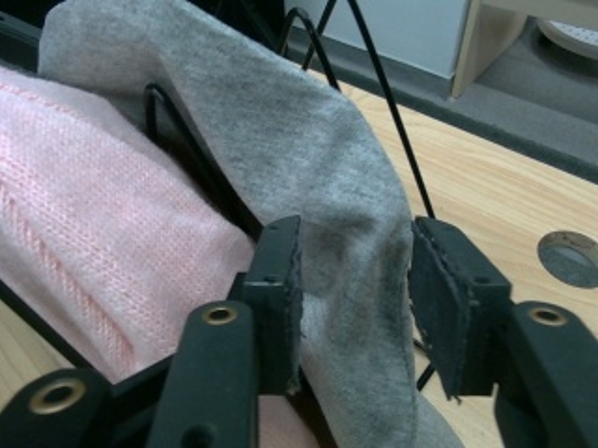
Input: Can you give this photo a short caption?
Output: Gripper jaws around grey fabric
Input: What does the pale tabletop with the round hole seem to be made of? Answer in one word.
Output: Wood
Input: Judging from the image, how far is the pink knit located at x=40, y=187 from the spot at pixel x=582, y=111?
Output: 1583mm
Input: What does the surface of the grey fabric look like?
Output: It has a soft, heathered look with lighter and darker flecks of grey.
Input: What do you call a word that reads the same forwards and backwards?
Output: A word that reads the same in both directions is called a palindrome.
